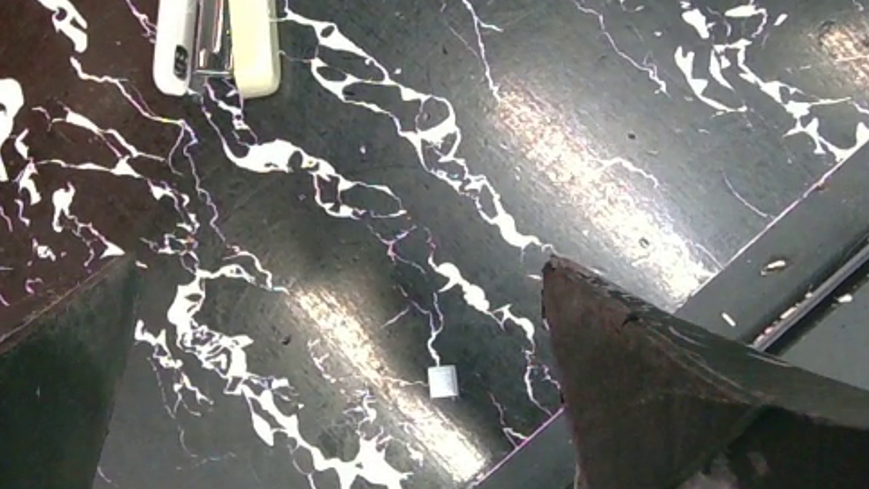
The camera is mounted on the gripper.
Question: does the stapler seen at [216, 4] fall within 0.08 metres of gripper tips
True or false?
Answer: False.

